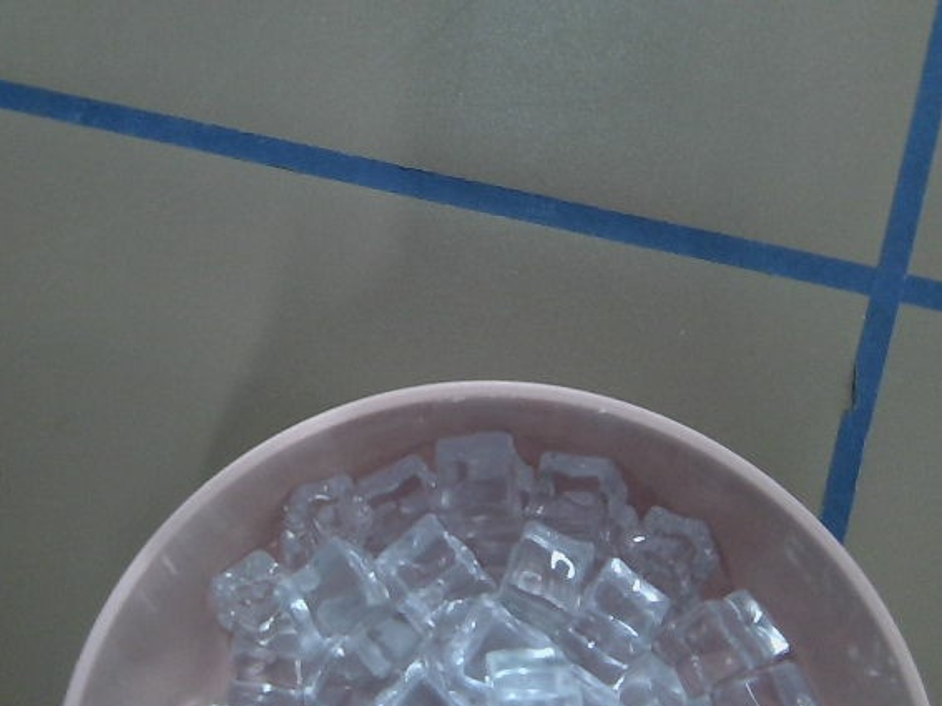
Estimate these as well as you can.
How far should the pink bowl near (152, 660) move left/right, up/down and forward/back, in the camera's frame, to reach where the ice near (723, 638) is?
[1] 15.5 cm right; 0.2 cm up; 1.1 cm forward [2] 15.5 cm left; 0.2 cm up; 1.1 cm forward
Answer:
[1]
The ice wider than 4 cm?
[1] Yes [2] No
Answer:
[2]
